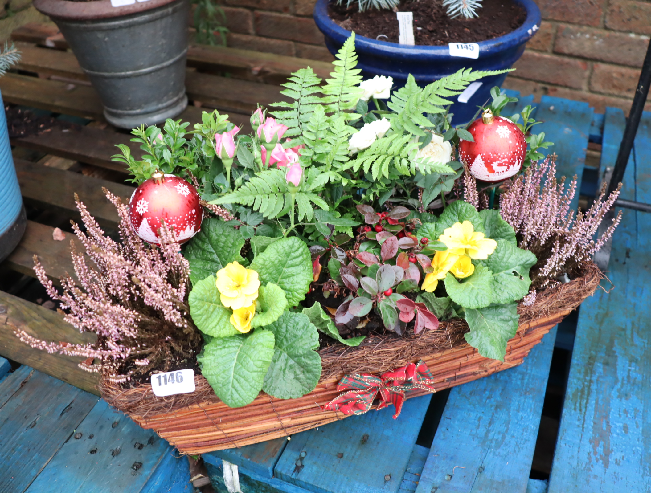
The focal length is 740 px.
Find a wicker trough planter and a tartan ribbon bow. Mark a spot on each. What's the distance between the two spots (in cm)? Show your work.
Wicker trough planter: at (338, 361), depth ≈ 78.7 cm
Tartan ribbon bow: at (382, 387), depth ≈ 82.2 cm
Offset across the image ≈ 6.0 cm
Depth offset = 82.2 − 78.7 = 3.5 cm
Straight-line distance = √(offset across the image² + depth offset²) = √(6.0² + 3.5²) = 6.9 cm
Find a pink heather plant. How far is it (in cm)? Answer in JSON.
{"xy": [124, 302], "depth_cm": 80.5}
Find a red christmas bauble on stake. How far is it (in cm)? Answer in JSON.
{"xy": [493, 148], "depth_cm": 83.4}
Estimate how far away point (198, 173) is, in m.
0.885
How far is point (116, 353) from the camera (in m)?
0.764
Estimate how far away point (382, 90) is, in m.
0.888
